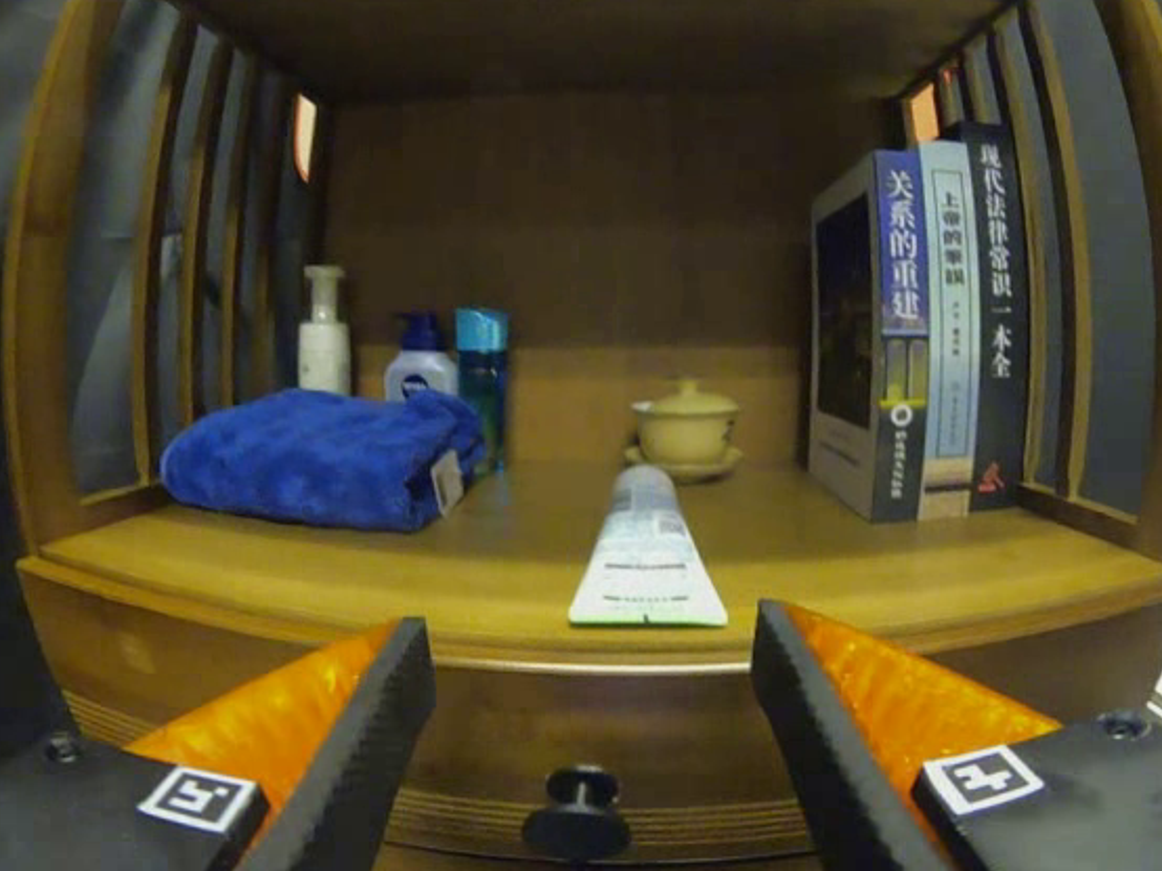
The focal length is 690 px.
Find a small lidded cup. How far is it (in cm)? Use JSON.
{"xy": [682, 427], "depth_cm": 48.4}
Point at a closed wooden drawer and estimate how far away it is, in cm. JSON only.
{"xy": [573, 741], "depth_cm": 20.5}
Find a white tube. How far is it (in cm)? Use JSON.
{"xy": [647, 553], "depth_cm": 27.9}
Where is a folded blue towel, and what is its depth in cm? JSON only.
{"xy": [326, 458], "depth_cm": 35.6}
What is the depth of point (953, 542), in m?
0.310
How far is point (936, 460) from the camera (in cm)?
36.0
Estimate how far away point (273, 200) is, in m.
0.505
